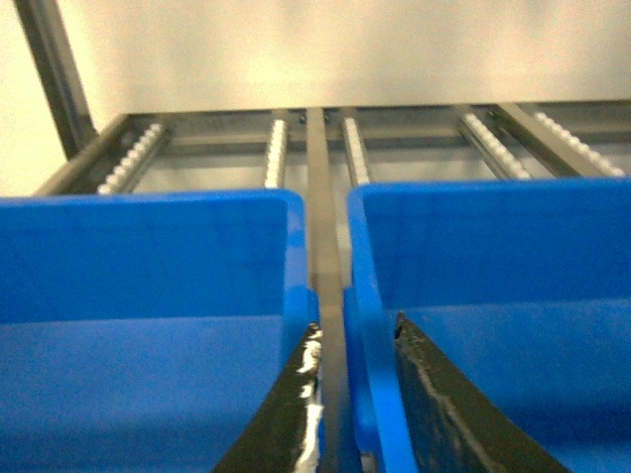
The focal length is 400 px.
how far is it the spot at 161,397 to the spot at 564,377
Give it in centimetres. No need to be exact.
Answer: The real-world distance between the spot at 161,397 and the spot at 564,377 is approximately 39 centimetres.
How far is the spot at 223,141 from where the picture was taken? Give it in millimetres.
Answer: The spot at 223,141 has a depth from the camera of 953 millimetres.
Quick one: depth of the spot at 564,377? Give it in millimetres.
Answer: In this image, the depth of the spot at 564,377 is roughly 382 millimetres.
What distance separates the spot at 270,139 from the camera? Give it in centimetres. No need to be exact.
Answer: The depth of the spot at 270,139 is 87 centimetres.
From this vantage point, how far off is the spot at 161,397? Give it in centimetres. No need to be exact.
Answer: The z-distance from the camera to the spot at 161,397 is 38 centimetres.
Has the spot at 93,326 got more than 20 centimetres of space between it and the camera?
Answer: yep
